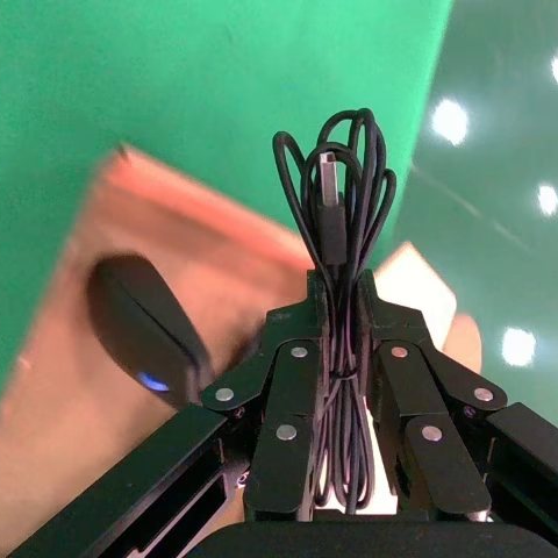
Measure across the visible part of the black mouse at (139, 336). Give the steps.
Physical size: about 4.8 cm
Endpoints: (110, 355), (183, 309)
Size in pixels = sqrt((183 - 110)^2 + (355 - 309)^2) = 86 px
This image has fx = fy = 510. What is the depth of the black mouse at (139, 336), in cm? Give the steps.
Distance = focal length * physical size / size in pixels = 510 * 4.8 / 86 = 28.5 cm
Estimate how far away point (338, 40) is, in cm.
41.0
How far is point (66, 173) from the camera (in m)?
0.28
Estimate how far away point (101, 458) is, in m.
0.29
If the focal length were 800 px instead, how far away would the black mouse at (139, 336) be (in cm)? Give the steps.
Distance = focal length * physical size / size in pixels = 800 * 4.8 / 86 = 44.7 cm
